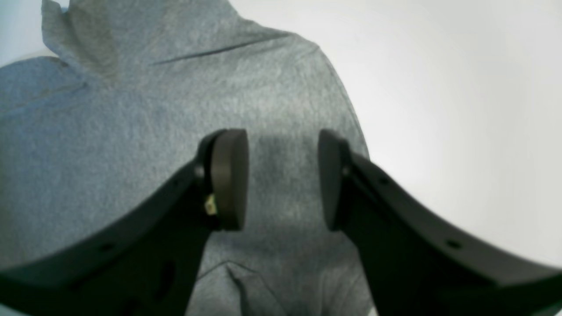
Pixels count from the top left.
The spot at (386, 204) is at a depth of 68 mm.
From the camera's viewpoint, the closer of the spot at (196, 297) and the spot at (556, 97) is the spot at (556, 97).
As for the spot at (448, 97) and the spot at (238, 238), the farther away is the spot at (238, 238).
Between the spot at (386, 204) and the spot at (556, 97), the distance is 186 mm.
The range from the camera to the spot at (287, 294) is 196 mm.
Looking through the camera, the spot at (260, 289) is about 201 mm away.
